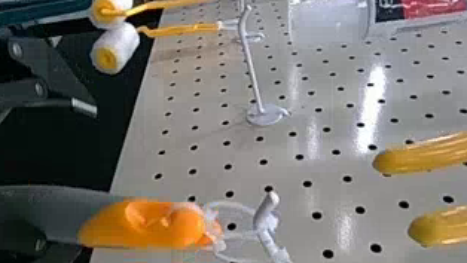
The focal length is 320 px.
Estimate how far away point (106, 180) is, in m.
0.323
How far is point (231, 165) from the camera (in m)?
0.265
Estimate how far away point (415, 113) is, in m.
0.280
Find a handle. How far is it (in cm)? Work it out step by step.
Location: (442, 152)
Edges: (454, 134), (460, 163)
Span in the image = √((460 − 454)² + (163 − 134)²) = 30 px
True span ≈ 1.3 cm
Depth = focal length × true span / span in the image = 320 × 1.3 / 30 = 13.9 cm
